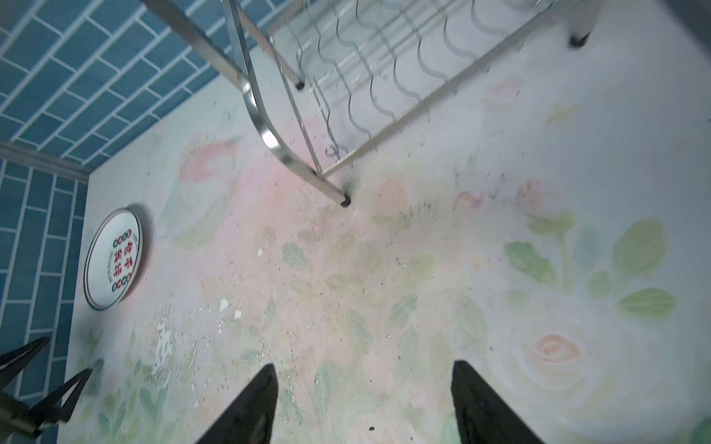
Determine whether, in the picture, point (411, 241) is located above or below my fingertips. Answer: above
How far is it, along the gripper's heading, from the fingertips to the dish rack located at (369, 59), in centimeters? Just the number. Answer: 39.0
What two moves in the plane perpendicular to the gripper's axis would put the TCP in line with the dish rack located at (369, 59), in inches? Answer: right 0.5 and up 5.3
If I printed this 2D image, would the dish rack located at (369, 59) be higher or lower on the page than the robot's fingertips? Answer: higher
